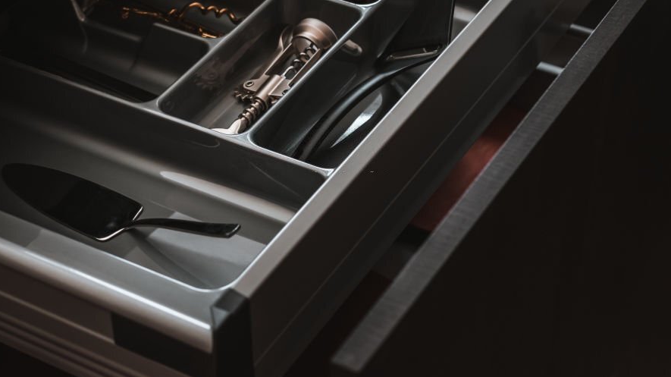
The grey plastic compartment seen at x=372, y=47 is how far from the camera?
Around 165 cm
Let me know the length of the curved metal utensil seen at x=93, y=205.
Around 21 cm
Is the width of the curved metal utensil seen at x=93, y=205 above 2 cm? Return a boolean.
True
